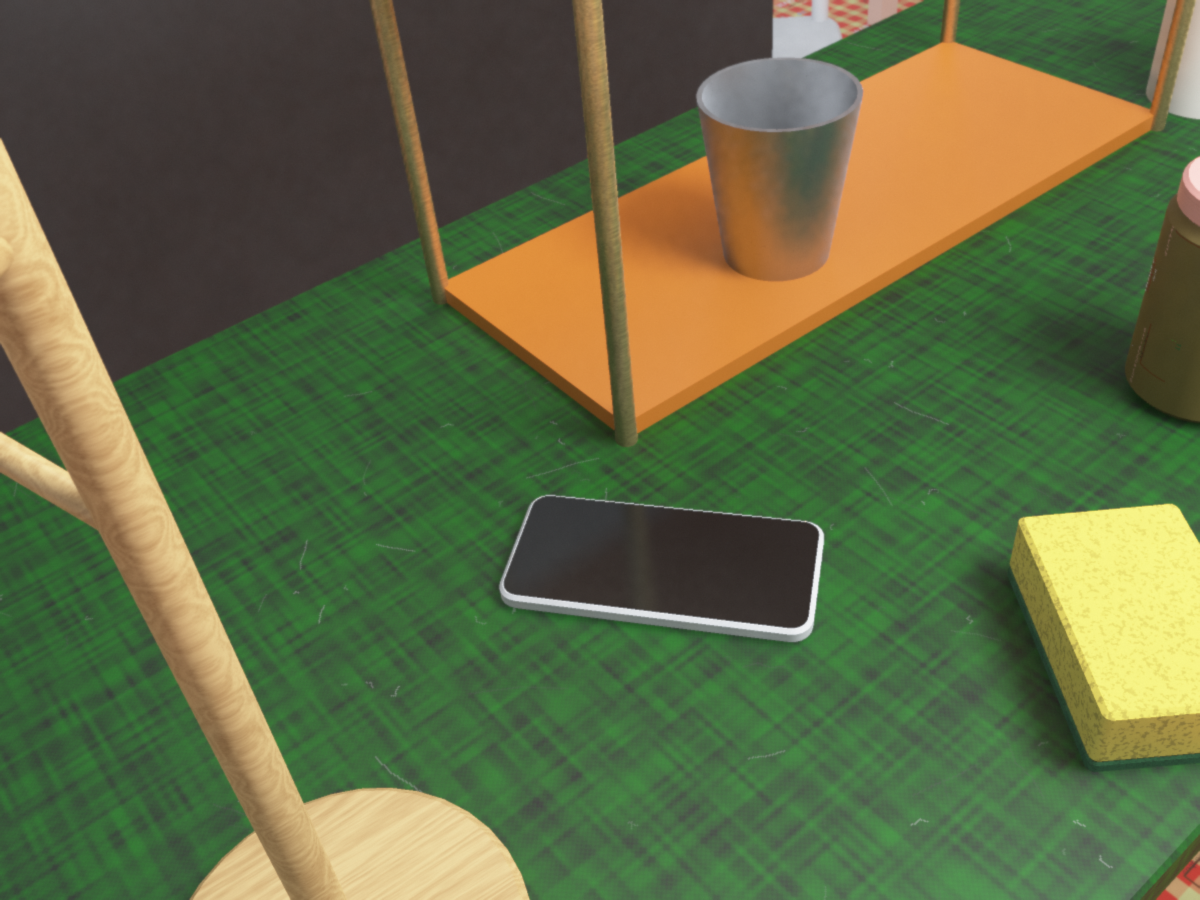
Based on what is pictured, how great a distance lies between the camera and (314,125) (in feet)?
3.57

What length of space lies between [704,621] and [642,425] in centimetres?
13.9

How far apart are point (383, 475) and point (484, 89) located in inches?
26.97

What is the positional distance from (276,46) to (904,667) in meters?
0.80

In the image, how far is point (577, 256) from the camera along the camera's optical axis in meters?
0.73

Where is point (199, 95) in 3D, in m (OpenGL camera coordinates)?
(-0.338, 0.299, -1.006)

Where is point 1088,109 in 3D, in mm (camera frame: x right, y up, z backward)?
(336, 234, -818)

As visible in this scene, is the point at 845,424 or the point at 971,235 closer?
the point at 845,424

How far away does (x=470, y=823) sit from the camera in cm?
44.5

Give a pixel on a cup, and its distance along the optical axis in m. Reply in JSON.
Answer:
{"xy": [778, 168], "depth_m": 0.635}

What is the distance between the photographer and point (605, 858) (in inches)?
17.51

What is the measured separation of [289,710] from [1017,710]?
11.87 inches

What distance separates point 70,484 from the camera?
27.4 cm

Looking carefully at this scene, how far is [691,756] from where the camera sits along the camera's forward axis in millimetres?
474

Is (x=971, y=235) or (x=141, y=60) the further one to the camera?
(x=141, y=60)

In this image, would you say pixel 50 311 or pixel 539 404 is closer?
pixel 50 311

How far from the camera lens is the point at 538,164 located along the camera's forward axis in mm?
1281

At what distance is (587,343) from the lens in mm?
666
